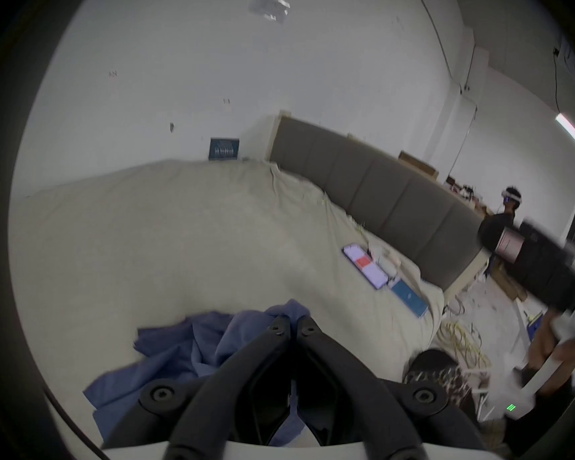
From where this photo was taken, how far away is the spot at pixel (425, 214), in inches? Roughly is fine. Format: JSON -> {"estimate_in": 20}
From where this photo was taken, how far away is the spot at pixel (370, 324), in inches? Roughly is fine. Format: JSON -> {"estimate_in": 15}
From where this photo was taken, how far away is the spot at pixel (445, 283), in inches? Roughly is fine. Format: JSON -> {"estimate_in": 18}
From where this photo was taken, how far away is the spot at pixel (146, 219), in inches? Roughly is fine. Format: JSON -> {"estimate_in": 17}
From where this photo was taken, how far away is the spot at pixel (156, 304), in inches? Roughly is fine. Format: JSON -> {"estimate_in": 11}
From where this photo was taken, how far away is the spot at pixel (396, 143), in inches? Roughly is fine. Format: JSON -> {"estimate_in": 85}
